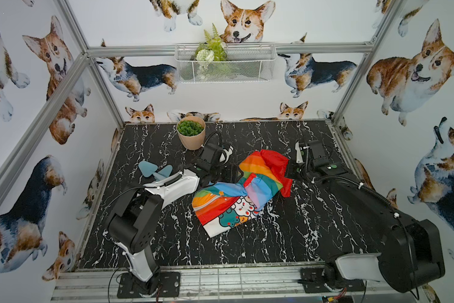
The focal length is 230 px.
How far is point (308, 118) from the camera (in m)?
1.28
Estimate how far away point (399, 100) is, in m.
0.86
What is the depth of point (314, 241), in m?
0.84
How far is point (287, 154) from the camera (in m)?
1.10
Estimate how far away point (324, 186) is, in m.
0.62
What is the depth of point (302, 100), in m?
1.19
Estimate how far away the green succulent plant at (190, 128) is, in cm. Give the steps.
Real span ≈ 12.3 cm
Opposite edges: (177, 128), (203, 128)
Apparent span = 203 - 177 = 26 px
Distance = focal length * real span / apparent span = 230 * 12.3 / 26 = 108.8 cm
